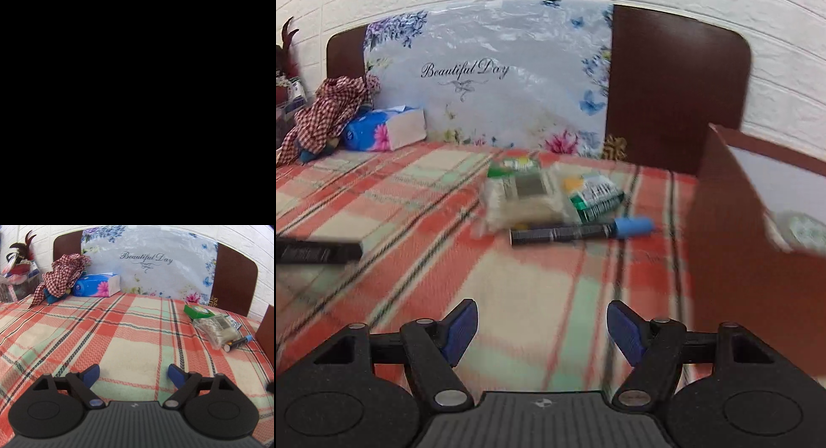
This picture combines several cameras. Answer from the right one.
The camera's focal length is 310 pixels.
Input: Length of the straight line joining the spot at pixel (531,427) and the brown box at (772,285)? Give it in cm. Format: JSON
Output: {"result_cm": 12.7}
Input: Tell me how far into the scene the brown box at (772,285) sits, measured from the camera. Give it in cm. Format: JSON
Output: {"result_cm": 11.7}
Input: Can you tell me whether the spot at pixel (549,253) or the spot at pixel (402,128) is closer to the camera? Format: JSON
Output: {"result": "spot at pixel (549,253)"}
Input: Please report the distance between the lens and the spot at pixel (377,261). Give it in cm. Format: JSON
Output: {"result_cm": 23.3}
